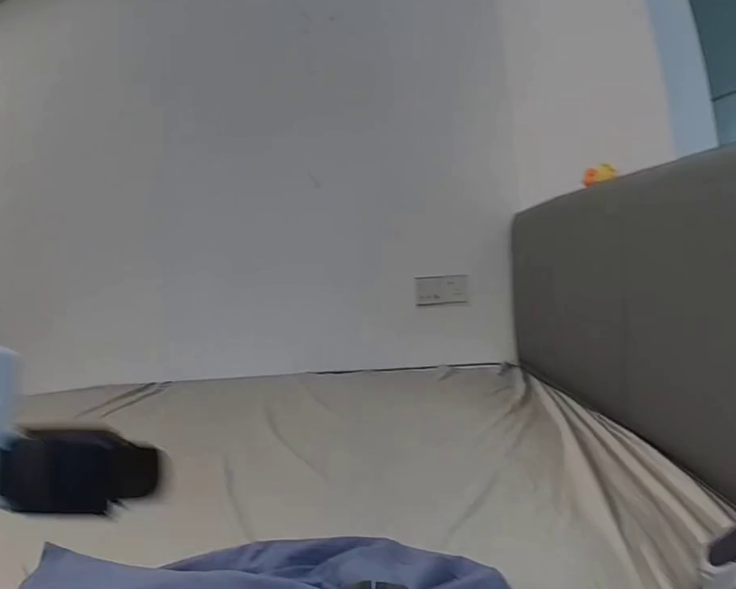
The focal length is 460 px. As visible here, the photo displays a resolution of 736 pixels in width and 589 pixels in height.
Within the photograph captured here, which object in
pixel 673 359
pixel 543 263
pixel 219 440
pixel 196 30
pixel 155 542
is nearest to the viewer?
pixel 155 542

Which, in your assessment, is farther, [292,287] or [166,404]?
[292,287]

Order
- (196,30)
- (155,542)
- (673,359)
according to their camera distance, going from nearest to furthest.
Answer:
(155,542), (673,359), (196,30)

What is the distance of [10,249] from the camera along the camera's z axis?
57.83 inches

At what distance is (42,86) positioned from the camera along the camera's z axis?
56.62 inches

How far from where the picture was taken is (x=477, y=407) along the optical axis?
1022 millimetres

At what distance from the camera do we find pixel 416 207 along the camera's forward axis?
1499mm

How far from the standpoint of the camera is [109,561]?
456mm

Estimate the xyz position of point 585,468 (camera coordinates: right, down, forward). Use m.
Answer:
(0.352, 0.265, 0.636)

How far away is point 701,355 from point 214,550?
72.6 centimetres

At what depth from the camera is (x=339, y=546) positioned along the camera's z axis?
1.529 feet

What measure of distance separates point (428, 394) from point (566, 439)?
1.479ft

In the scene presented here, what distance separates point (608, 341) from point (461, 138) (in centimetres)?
91.9

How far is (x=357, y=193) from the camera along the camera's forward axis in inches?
58.88

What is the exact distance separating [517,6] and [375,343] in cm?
124.3

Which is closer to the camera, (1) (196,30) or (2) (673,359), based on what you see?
(2) (673,359)

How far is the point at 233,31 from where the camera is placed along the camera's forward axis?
1.458 metres

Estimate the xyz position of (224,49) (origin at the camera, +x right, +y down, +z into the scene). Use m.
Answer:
(-0.499, -0.896, 1.461)

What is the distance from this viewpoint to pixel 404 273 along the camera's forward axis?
1.507 metres

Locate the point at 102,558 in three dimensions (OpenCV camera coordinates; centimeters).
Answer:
(-36.3, 33.2, 46.8)

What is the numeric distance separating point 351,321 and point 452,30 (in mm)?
1104

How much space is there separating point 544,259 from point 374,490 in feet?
2.614

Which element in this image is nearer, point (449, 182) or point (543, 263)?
point (543, 263)
